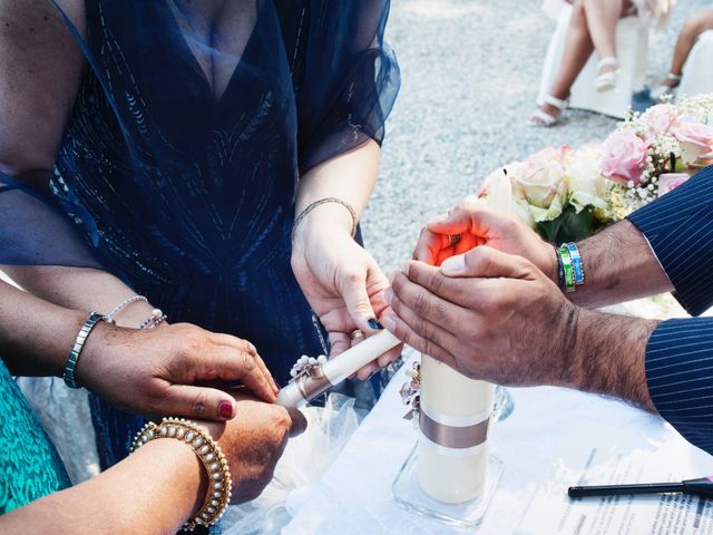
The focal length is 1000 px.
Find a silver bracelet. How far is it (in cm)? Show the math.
Pixel: (79, 348)
Opposite edges: (65, 383), (95, 312)
Apparent size = √((95 - 65)² + (383 - 312)²) = 77 px
Real size ≈ 7.1 cm
Distance = focal length · real size / apparent size = 1000 · 7.1 / 77 = 92.2 cm
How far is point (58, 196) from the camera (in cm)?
103.5
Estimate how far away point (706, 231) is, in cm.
97.2
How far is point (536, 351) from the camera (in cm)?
81.5
